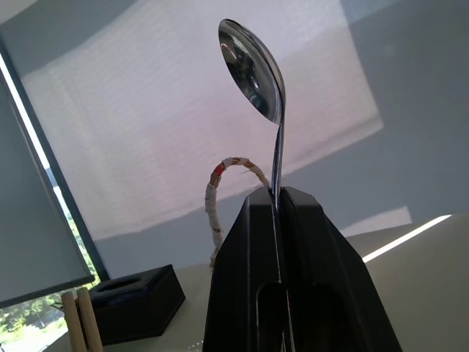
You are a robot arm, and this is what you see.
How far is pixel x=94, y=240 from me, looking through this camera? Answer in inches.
44.6 inches
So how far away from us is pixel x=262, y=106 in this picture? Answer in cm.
11.7 centimeters
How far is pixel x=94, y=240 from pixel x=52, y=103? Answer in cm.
53.8 centimeters
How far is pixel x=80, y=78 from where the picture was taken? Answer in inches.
37.6 inches
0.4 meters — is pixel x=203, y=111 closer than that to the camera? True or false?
false
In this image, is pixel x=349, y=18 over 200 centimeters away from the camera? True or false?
false
